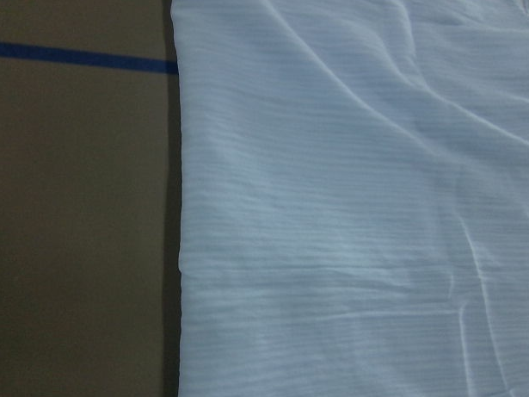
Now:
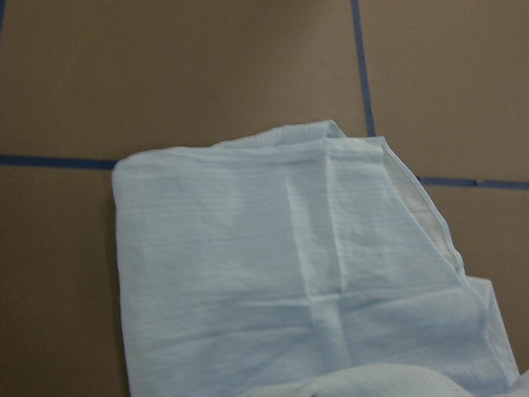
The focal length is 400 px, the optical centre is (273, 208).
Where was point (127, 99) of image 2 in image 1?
out of view
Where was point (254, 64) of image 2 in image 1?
out of view
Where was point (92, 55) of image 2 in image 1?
out of view
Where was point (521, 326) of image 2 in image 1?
out of view
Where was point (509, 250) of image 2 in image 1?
out of view
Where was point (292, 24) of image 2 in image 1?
out of view
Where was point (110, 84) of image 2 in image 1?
out of view
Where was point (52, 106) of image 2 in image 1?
out of view
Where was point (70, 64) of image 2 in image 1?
out of view
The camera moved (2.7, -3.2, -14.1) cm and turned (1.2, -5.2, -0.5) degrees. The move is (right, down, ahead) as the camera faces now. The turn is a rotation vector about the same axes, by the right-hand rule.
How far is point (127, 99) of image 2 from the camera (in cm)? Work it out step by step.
In image 1: out of view, so can't triangulate
Depth by eye ≈ 38.0 cm
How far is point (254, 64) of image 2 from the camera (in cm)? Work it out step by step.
In image 1: out of view, so can't triangulate
Depth by eye ≈ 43.1 cm
